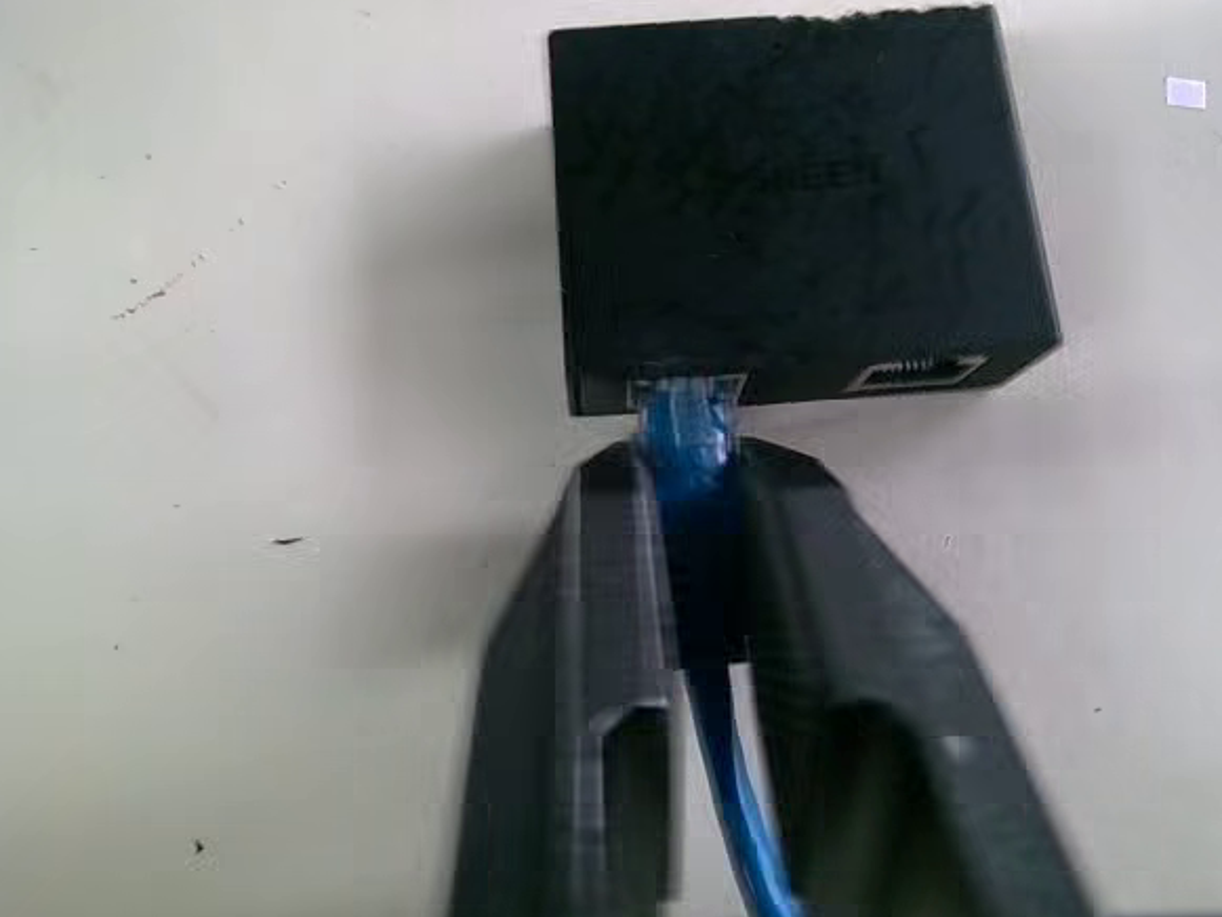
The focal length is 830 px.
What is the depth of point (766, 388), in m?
0.097
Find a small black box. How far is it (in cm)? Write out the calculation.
Pixel: (798, 202)
Endpoints: (559, 223), (1029, 193)
Size in pixels = √((1029 - 559)² + (223 - 193)²) = 471 px
Actual size ≈ 5.2 cm
Distance from the camera = focal length × actual size / size in pixels = 830 × 5.2 / 471 = 9.2 cm
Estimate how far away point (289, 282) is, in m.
0.113
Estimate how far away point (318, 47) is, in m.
0.121
